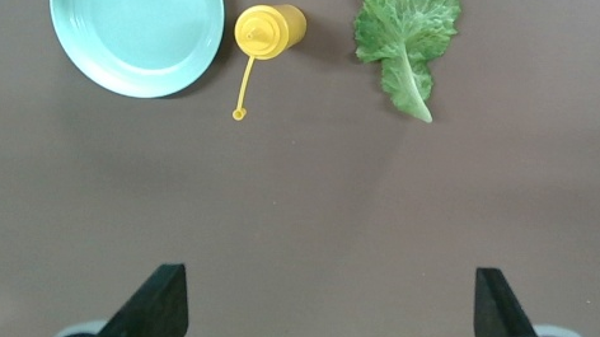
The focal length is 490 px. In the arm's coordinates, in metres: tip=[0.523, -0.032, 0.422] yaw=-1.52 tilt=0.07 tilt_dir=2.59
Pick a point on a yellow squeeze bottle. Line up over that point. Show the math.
Yellow squeeze bottle: pixel (267, 28)
Where the gripper would land: (370, 86)
Error right in the picture ≈ -0.082 m
Error up in the picture ≈ 0.075 m
Picture right, in the arm's axes = (cos(yaw), sin(yaw)) = (cos(-1.52), sin(-1.52)) = (0.051, -0.999)
Picture up, in the arm's axes = (-sin(yaw), cos(yaw)) = (0.999, 0.051)
Move = error right * picture right + error up * picture up = -0.082 * (0.051, -0.999) + 0.075 * (0.999, 0.051) = (0.071, 0.086) m
Goal = tip + move = (0.523, -0.032) + (0.071, 0.086) = (0.594, 0.054) m
Distance to move = sqrt(0.071^2 + 0.086^2) = 0.112 m
Lined up before moving (within 0.02 m)? 0.112 >= 0.02, so no
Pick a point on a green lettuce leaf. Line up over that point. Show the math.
Green lettuce leaf: pixel (408, 14)
Where the gripper would land: (370, 86)
Error right in the picture ≈ 0.044 m
Error up in the picture ≈ 0.084 m
Picture right, in the arm's axes = (cos(yaw), sin(yaw)) = (cos(-1.52), sin(-1.52)) = (0.051, -0.999)
Picture up, in the arm's axes = (-sin(yaw), cos(yaw)) = (0.999, 0.051)
Move = error right * picture right + error up * picture up = 0.044 * (0.051, -0.999) + 0.084 * (0.999, 0.051) = (0.086, -0.040) m
Goal = tip + move = (0.523, -0.032) + (0.086, -0.040) = (0.609, -0.072) m
Distance to move = sqrt(0.086^2 + (-0.040)^2) = 0.095 m
Lined up before moving (within 0.02 m)? 0.095 >= 0.02, so no
